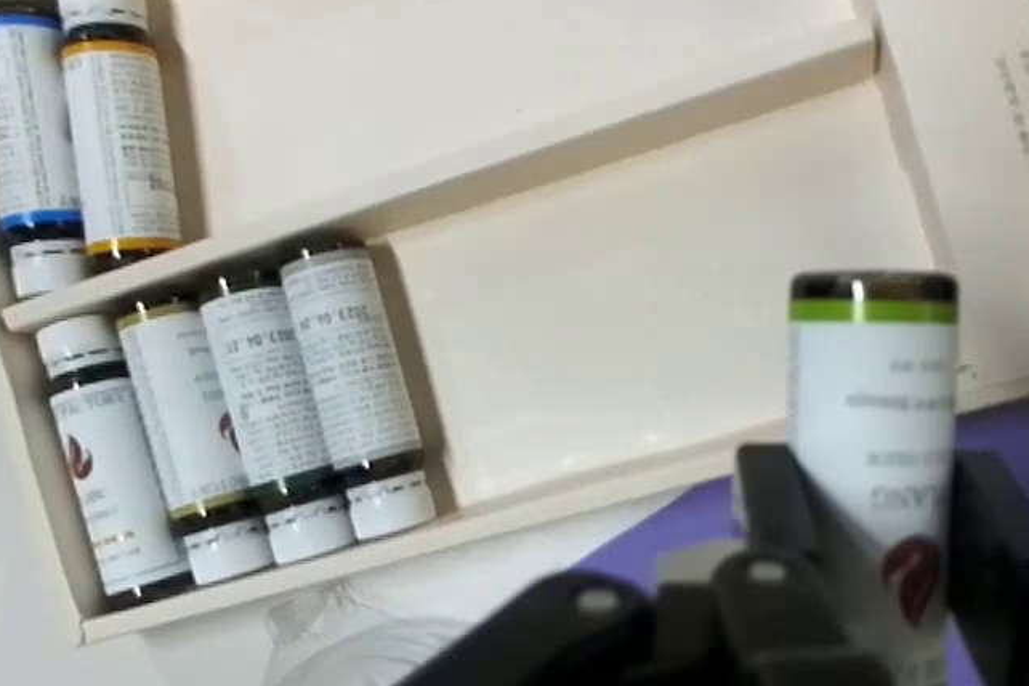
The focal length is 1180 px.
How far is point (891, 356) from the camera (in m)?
0.157
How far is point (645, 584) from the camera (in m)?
0.321
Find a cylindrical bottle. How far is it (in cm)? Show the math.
Position in the image: (104, 444)
Edge pixels: (66, 319), (151, 598)
Apparent span = sqrt((151 - 66)^2 + (598 - 319)^2) = 292 px
Actual span: about 7.9 cm
Depth = focal length * actual span / apparent span = 1180 * 7.9 / 292 = 31.9 cm
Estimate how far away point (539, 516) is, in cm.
30.7
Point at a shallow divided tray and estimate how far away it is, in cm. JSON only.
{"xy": [625, 56], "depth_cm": 31.7}
